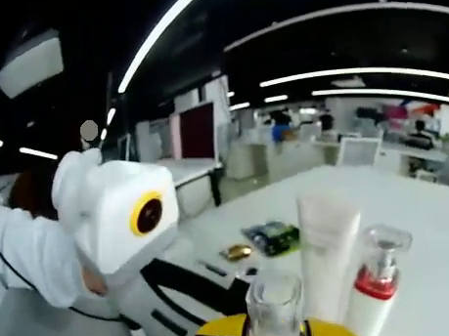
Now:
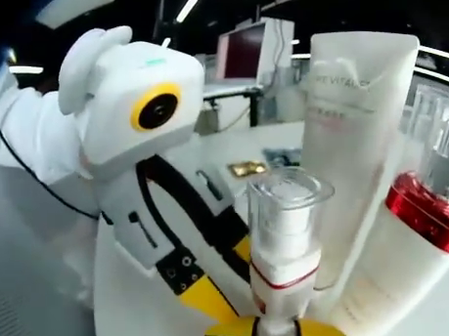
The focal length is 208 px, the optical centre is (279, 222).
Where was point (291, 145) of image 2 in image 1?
[262, 220]
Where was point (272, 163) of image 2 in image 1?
[254, 242]
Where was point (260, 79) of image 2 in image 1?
[218, 157]
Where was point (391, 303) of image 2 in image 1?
[369, 325]
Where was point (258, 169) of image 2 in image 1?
[246, 251]
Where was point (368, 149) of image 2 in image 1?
[340, 263]
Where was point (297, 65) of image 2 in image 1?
[236, 117]
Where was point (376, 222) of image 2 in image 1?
[351, 294]
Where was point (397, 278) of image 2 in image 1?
[368, 314]
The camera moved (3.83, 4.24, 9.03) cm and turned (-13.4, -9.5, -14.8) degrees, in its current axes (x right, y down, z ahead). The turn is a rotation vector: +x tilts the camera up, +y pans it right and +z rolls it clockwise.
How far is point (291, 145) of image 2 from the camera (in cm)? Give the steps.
Same point in image 1: (262, 220)
Lens distortion: too large to triangulate
Estimated depth ≈ 47.2 cm
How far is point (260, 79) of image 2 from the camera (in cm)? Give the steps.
Same point in image 1: (218, 157)
Lens distortion: too large to triangulate
Estimated depth ≈ 55.0 cm
